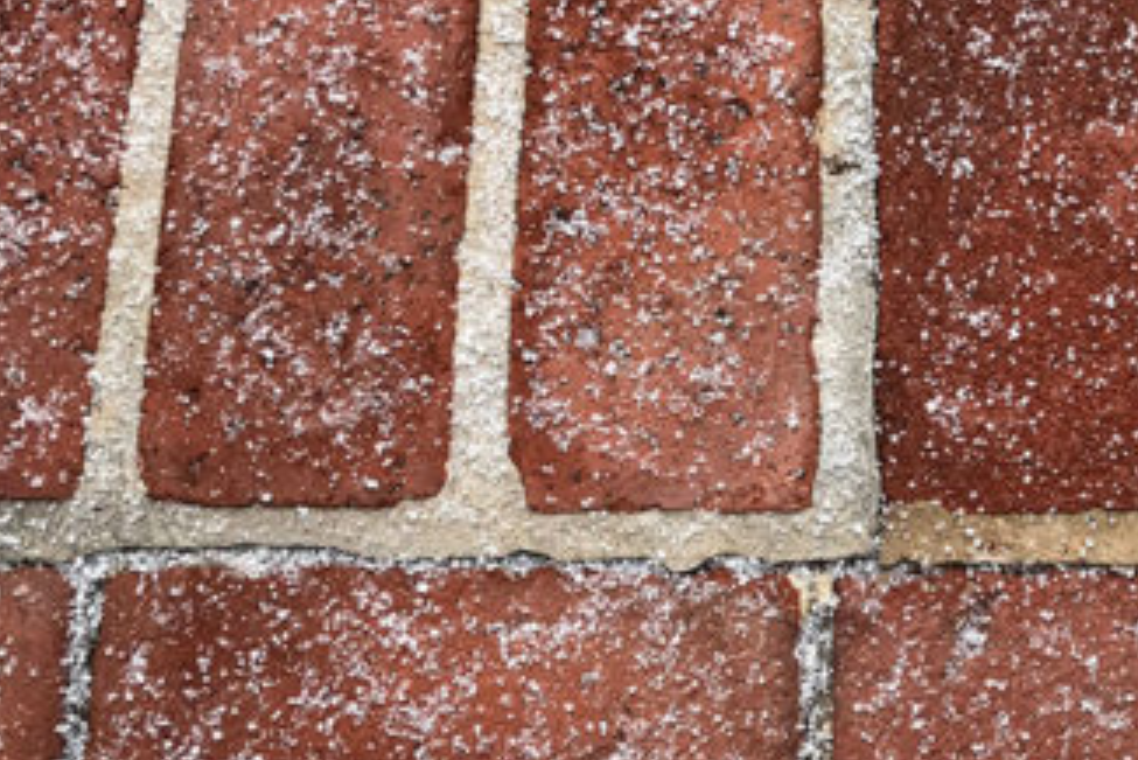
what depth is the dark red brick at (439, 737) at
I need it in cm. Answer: The camera's distance to the dark red brick at (439, 737) comes out to 77.6 cm.
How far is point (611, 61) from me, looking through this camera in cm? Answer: Looking through the camera, point (611, 61) is about 79.8 cm away.
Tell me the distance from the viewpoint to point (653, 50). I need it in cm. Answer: The distance from the camera to point (653, 50) is 79.9 cm.
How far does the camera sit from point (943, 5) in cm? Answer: Looking through the camera, point (943, 5) is about 79.9 cm away.
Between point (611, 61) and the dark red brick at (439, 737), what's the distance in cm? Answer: Measured point to point, point (611, 61) and the dark red brick at (439, 737) are 20.2 cm apart.
